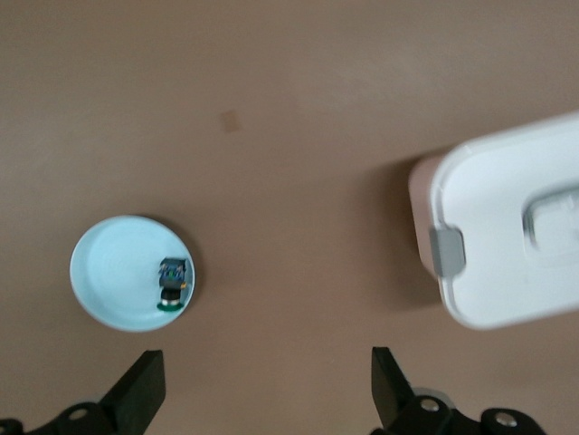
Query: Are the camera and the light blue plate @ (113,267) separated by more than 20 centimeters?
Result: yes
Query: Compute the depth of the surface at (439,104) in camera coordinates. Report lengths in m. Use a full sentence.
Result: The surface at (439,104) has a depth from the camera of 0.53 meters.
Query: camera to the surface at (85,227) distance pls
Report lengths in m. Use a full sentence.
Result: From where the picture was taken, the surface at (85,227) is about 0.53 meters away.
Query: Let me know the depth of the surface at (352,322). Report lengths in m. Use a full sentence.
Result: From the lens, the surface at (352,322) is about 0.60 meters away.
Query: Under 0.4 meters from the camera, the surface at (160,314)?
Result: no
